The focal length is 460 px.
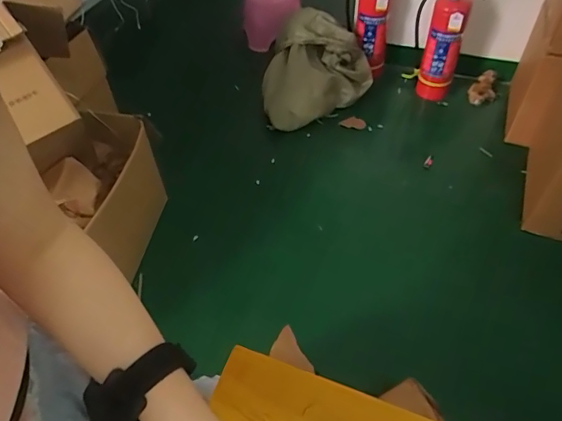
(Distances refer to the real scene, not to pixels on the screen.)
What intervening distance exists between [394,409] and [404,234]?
1.197 m

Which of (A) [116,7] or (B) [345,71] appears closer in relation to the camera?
(B) [345,71]

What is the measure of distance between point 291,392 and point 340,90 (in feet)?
5.208

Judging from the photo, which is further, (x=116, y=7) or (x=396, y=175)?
(x=116, y=7)

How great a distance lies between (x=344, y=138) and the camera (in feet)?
5.818

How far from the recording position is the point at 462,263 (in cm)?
151.4

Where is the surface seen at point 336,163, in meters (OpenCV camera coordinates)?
(0.201, -0.172, 1.682)

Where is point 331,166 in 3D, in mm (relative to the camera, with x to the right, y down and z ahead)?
(181, -161, 1676)

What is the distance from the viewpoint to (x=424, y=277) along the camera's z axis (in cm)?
151.6

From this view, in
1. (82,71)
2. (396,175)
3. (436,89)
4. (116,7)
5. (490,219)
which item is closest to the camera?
(82,71)

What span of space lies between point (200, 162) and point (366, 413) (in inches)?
54.75

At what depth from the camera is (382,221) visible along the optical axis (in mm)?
1586

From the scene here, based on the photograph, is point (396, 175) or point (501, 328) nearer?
point (501, 328)

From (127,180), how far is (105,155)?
96 millimetres

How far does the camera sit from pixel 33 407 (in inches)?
12.59

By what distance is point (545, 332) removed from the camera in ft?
4.562

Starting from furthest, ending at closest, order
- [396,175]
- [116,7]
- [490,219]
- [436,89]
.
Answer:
[116,7] → [436,89] → [396,175] → [490,219]

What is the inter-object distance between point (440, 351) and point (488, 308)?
0.655 ft

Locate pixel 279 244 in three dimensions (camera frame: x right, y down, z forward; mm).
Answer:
(-5, 114, 1579)

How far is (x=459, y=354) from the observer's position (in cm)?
145.2

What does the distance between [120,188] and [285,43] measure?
94.5cm

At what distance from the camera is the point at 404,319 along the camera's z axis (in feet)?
4.892

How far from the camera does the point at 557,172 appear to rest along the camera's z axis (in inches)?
51.64
